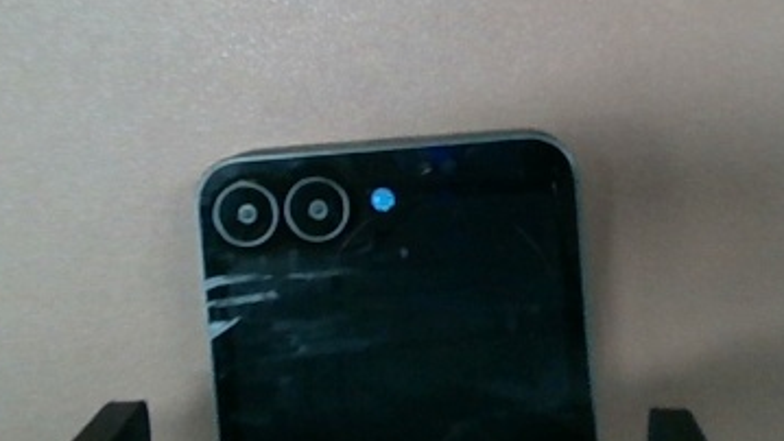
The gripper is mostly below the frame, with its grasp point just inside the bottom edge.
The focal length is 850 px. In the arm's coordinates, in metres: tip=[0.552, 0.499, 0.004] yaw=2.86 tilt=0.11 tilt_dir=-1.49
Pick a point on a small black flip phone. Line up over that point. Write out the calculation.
Small black flip phone: at (402, 359)
Where the gripper would land: (406, 428)
Gap right in the picture ≈ 0.000 m
Gap up in the picture ≈ 0.015 m
Picture right, in the arm's axes = (cos(yaw), sin(yaw)) = (cos(2.86), sin(2.86)) = (-0.961, 0.278)
Picture up, in the arm's axes = (-sin(yaw), cos(yaw)) = (-0.278, -0.961)
Move = gap right * picture right + gap up * picture up = 0.000 * (-0.961, 0.278) + 0.015 * (-0.278, -0.961) = (-0.004, -0.014) m
New position = tip + move = (0.552, 0.499) + (-0.004, -0.014) = (0.548, 0.485) m
Length of the move = sqrt((-0.004)^2 + (-0.014)^2) = 0.015 m
Already lined up (within 0.02 m)? 0.015 < 0.02, so yes
